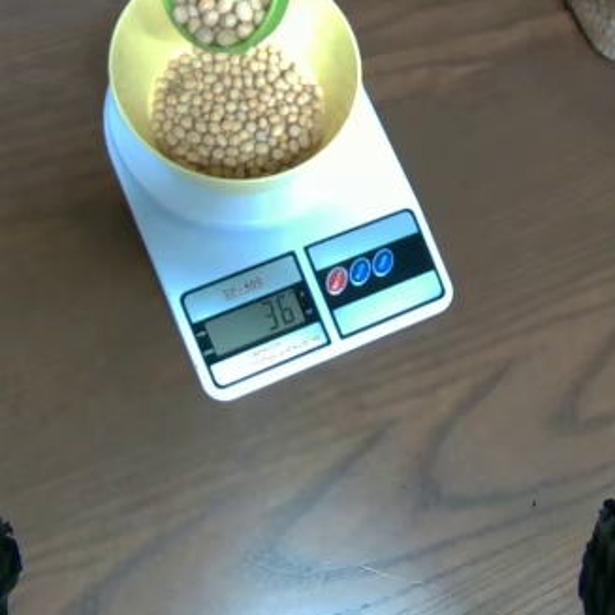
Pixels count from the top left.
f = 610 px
Approach-axis distance from fingertips to the white scale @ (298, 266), please.
Answer:
24.7 cm more.
Approach-axis distance from fingertips to the pale yellow bowl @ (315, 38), please.
Answer:
28.0 cm more.
Approach-axis distance from fingertips to the display, please.
Answer:
23.2 cm more.
how much up/down does the arm need to go, in the end effector's frame, to face the pale yellow bowl straight on
Answer:
It's 7.1 cm up.
By how much, and which way, is the white scale off to the side of the gripper?
Answer:
Roughly 0.4 cm to the left for the white scale.
Tell me the sideways distance I'd have to cover to line up with the pale yellow bowl.
Answer:
Estimate: 0.5 cm to the right.
